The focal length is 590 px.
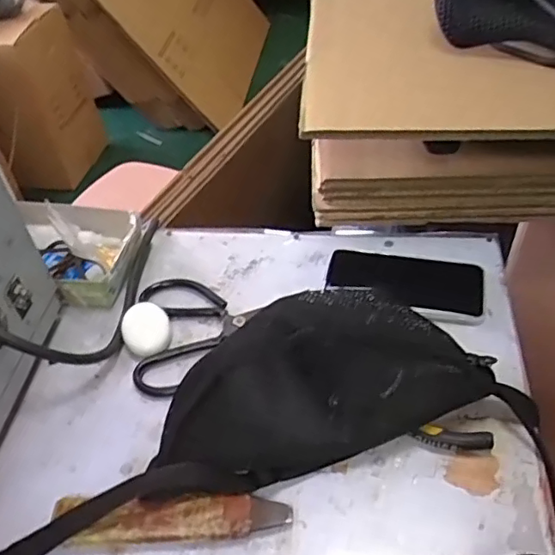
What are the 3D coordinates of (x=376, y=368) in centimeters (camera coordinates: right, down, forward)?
(8.0, 7.3, 47.5)

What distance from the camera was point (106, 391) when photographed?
1.834ft

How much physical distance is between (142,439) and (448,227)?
1.300 feet

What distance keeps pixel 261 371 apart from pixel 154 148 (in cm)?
195.6

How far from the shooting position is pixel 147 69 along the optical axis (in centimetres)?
205.2

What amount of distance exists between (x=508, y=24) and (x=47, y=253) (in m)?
0.565

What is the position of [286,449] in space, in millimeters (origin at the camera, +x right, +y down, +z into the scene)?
(7, 140, 480)

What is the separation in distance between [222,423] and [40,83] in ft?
5.782

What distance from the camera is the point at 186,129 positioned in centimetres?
222.5

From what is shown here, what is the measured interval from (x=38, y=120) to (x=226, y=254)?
1.599m

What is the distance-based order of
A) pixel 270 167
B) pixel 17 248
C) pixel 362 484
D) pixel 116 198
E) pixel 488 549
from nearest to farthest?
1. pixel 488 549
2. pixel 362 484
3. pixel 17 248
4. pixel 270 167
5. pixel 116 198

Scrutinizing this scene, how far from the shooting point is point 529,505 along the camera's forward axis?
0.453 meters

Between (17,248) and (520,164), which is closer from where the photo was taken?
(17,248)

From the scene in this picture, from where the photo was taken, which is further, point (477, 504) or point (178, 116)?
point (178, 116)

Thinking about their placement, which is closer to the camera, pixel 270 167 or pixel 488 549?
pixel 488 549

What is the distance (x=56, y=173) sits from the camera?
2130mm

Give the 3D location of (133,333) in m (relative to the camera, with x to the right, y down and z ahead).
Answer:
(-0.142, 0.056, 0.583)

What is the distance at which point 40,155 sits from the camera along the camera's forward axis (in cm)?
208.2

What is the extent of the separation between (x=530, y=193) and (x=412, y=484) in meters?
0.340

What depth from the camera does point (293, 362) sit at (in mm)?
480

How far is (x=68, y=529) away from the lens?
460 millimetres

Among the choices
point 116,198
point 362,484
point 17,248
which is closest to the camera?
point 362,484

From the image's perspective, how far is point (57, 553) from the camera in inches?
17.82
